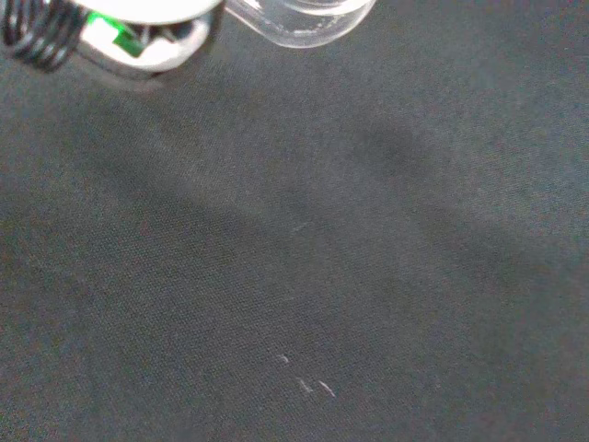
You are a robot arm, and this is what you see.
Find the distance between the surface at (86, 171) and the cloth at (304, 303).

~3 inches.

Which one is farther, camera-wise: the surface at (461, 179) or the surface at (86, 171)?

The surface at (461, 179).

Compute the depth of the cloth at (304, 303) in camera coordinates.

~7 inches.

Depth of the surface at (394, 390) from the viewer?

~7 inches.

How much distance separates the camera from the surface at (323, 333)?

~7 inches.

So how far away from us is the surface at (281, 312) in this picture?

~7 inches.

